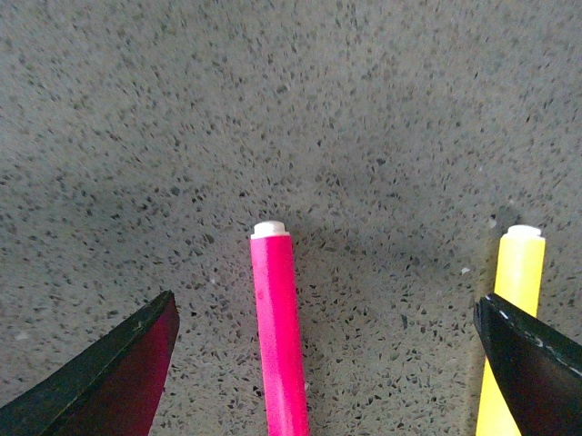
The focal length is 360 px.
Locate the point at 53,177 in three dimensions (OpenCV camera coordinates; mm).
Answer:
(-91, -17, 136)

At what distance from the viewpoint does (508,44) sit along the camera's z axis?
151 millimetres

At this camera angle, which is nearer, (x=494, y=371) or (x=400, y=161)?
(x=494, y=371)

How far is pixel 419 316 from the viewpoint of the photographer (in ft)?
0.452

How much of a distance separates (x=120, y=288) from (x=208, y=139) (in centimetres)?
6.5

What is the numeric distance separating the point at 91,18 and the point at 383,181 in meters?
0.133

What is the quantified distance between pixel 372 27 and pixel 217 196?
94mm

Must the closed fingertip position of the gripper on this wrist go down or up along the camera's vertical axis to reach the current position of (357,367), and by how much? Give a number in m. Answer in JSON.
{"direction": "down", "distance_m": 0.032}

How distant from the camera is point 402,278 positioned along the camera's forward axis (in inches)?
5.47

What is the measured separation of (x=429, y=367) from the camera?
13.6cm

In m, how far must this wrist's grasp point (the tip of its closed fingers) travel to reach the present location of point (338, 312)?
0.040

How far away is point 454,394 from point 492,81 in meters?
0.126

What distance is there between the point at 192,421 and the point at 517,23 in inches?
8.13

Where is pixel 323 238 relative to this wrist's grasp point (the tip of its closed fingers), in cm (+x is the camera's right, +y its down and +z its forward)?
(0.4, -1.6, 3.9)

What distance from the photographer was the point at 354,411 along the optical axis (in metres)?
0.134

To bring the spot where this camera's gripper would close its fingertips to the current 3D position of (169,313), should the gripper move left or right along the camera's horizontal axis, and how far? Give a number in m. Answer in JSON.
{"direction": "left", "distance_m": 0.040}

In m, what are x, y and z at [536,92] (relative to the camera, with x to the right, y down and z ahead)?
(0.102, -0.054, 0.149)

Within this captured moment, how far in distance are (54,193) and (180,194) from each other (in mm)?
48

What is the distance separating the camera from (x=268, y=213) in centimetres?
13.9

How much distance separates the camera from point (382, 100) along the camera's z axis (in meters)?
0.145

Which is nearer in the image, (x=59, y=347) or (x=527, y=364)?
(x=527, y=364)

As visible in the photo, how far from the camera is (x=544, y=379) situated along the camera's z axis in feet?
0.246

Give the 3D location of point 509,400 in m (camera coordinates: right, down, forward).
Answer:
(0.052, 0.043, 0.086)

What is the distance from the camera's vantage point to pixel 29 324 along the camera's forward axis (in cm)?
13.2
